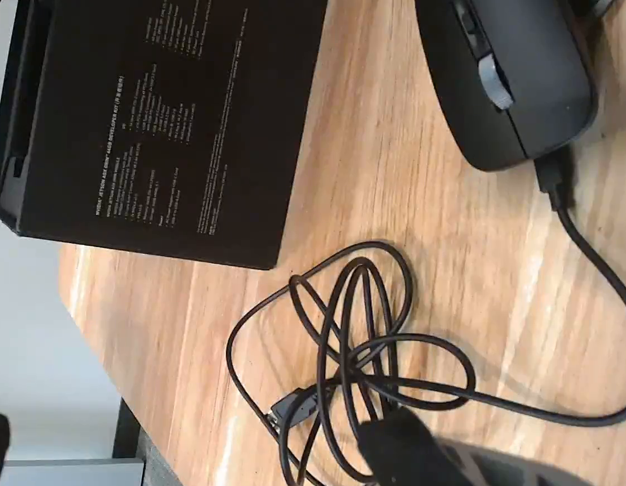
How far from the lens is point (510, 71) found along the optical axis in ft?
0.63

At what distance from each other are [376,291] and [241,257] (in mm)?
86

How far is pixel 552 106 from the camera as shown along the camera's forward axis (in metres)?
0.18

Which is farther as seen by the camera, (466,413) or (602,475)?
(466,413)

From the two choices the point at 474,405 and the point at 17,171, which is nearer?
the point at 474,405

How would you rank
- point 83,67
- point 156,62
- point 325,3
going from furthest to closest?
point 325,3
point 156,62
point 83,67

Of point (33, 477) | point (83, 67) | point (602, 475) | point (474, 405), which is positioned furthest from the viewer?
point (33, 477)

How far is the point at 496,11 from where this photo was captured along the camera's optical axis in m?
0.19

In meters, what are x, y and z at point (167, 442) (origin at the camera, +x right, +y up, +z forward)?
(-0.111, -0.160, 0.414)

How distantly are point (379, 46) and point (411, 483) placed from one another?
24.7cm

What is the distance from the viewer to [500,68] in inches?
7.63

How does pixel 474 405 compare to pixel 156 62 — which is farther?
pixel 156 62

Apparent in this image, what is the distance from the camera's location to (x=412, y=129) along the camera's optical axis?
0.877ft

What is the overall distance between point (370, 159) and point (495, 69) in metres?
0.10

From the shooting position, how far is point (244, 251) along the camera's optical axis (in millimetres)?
318

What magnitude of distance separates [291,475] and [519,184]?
0.574ft

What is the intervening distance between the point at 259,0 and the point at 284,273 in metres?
0.15

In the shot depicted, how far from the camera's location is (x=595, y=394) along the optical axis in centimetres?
18.5

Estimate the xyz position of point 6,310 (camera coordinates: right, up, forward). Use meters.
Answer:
(-1.146, -0.244, 1.862)

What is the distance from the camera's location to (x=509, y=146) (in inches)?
7.89

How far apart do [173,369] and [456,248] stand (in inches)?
10.57

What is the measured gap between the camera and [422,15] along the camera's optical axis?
0.22 m

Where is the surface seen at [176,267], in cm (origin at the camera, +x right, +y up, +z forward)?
(-11.0, -1.8, 44.6)
